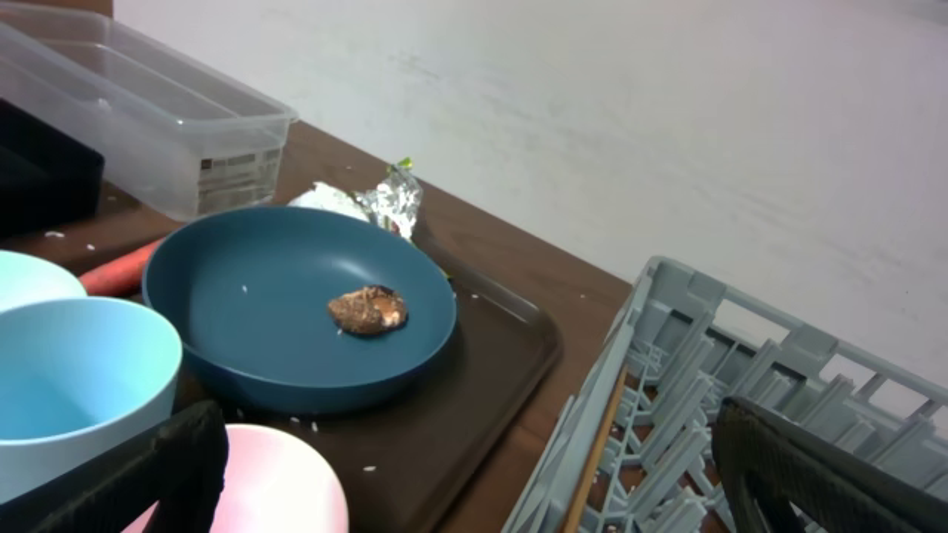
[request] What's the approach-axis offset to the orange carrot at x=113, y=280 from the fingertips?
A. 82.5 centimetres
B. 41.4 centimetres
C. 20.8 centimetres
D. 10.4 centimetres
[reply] C
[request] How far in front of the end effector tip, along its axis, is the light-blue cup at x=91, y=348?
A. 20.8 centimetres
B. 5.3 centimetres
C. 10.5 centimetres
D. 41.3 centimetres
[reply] C
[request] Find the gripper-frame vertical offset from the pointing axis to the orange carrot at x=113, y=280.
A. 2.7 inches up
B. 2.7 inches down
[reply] B
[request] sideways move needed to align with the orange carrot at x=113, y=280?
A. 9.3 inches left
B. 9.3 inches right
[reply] A
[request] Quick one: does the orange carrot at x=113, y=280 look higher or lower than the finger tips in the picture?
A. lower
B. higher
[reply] B
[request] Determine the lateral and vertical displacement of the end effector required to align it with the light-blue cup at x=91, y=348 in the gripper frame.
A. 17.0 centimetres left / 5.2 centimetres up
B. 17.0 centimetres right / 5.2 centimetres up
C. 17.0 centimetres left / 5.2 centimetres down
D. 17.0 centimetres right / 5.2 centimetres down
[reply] C
